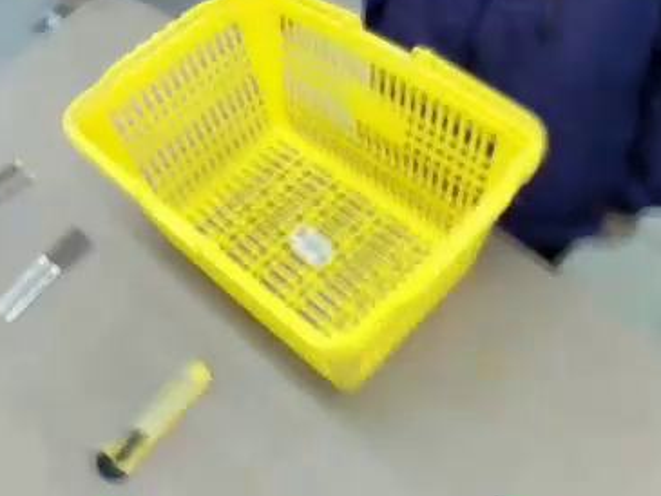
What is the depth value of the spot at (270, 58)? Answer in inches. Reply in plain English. The depth of the spot at (270, 58) is 27.0 in.
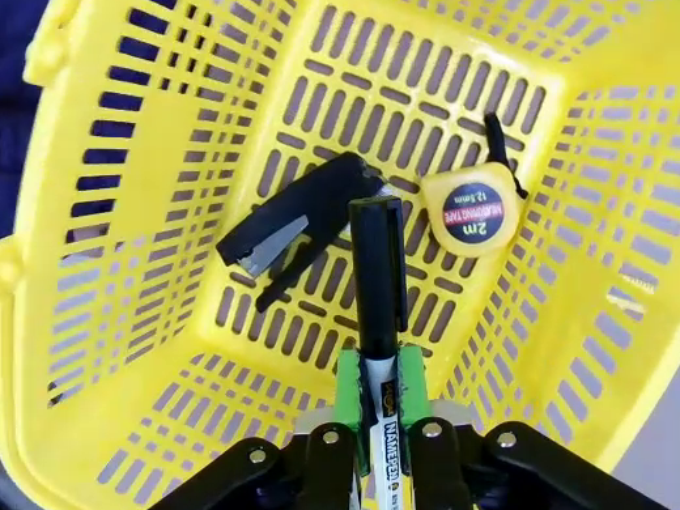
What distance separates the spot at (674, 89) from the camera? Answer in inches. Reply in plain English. From where the picture was taken, the spot at (674, 89) is about 6.5 in away.
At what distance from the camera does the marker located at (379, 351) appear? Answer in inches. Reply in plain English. The depth of the marker located at (379, 351) is 5.4 in.
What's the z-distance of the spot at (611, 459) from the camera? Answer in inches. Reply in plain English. The spot at (611, 459) has a depth from the camera of 5.8 in.
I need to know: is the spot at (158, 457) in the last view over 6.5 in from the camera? yes
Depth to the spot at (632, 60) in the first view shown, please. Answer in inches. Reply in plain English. The camera depth at the spot at (632, 60) in the first view shown is 24.2 in.
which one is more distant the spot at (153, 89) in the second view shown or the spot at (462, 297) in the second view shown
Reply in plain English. Of the spot at (153, 89) in the second view shown and the spot at (462, 297) in the second view shown, the one farther from the camera is the spot at (462, 297) in the second view shown.
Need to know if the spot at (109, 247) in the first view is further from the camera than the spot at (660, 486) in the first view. yes
